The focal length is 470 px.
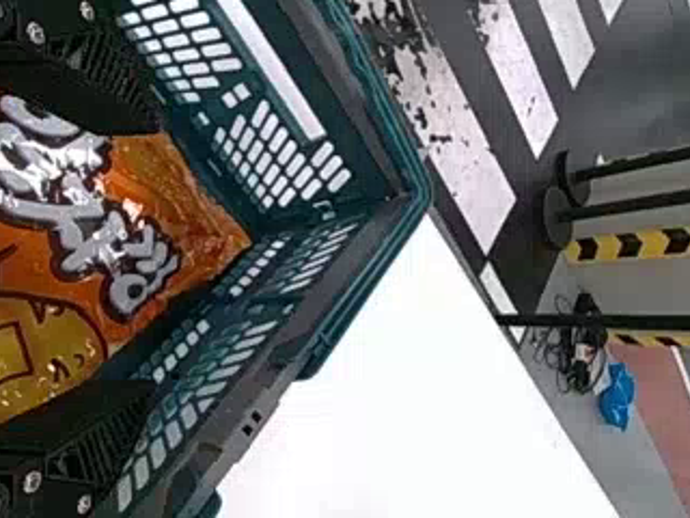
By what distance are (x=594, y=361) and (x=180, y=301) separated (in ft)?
8.701

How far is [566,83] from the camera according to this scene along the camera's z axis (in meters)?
2.691

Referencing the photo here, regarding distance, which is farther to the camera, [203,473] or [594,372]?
[594,372]

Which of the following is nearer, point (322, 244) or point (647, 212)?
point (322, 244)

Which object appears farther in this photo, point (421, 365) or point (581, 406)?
point (581, 406)

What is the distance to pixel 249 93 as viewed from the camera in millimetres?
269

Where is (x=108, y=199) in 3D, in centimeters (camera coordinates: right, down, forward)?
(-11.9, -3.0, 23.1)

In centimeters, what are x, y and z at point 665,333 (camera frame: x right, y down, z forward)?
(164.5, 38.3, 245.0)

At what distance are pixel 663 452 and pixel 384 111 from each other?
13.278 ft

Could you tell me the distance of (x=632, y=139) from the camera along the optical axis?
3440 millimetres

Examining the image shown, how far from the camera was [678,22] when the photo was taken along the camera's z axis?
4696 millimetres

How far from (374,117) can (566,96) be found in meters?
2.871

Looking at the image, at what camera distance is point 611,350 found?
2.820 m

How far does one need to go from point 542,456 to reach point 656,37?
15.699 ft

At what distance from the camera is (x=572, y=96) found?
8.986ft

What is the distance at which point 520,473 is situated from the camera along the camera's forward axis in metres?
0.587

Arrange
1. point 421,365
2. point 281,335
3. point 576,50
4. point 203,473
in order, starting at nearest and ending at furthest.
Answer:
point 203,473 < point 281,335 < point 421,365 < point 576,50

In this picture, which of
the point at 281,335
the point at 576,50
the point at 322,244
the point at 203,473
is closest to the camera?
the point at 203,473

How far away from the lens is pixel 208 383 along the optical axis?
0.211 metres

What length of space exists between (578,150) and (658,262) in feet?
2.747

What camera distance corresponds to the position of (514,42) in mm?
2316

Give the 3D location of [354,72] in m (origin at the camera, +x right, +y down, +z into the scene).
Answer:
(0.004, -0.087, 0.217)

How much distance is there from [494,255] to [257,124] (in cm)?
187.4
